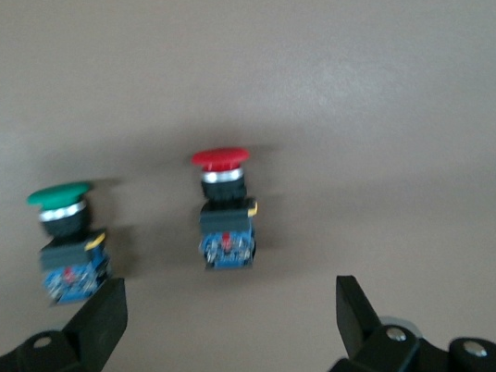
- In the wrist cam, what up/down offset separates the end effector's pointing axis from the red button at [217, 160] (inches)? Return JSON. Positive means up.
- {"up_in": 1.8}
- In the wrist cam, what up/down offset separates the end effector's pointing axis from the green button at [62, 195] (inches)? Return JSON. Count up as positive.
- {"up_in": 0.8}
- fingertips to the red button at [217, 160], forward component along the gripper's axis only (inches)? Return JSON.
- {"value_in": 3.3}
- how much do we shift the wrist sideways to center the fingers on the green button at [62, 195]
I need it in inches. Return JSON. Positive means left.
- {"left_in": 4.8}
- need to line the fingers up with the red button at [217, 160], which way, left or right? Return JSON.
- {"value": "left"}
